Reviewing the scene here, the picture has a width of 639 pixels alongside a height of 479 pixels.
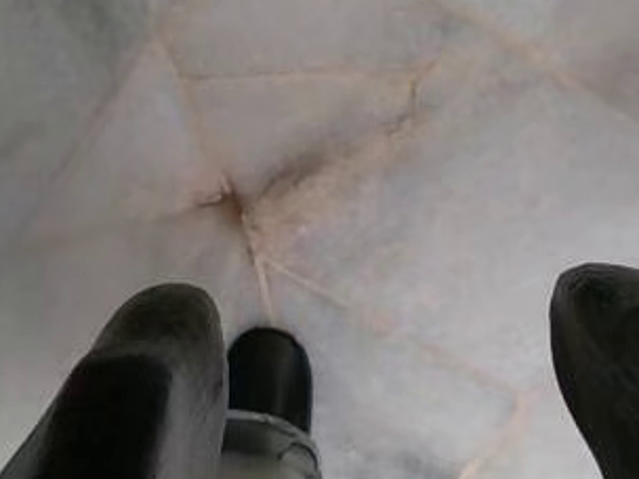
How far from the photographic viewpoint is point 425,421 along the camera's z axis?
2.119ft

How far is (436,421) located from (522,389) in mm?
69

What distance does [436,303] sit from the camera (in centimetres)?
65.0

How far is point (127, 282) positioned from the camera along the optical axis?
0.648 meters

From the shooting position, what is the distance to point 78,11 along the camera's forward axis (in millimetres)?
653

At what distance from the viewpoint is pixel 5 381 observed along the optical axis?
64.4 centimetres

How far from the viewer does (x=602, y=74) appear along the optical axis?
2.168 feet

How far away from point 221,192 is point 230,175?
0.57 inches

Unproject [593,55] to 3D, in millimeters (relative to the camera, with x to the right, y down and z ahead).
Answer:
(214, -143, 661)

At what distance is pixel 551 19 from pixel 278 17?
0.213 meters

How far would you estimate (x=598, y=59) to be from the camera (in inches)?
26.03

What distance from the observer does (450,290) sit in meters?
0.650

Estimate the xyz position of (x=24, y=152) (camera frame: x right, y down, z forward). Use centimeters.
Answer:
(-22.7, -6.7, 65.0)

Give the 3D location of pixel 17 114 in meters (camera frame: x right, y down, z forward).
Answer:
(-0.232, -0.096, 0.650)

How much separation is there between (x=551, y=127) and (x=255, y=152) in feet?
0.753

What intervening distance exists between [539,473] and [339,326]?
186 mm

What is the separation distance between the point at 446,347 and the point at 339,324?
0.272ft

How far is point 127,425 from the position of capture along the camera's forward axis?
67 millimetres
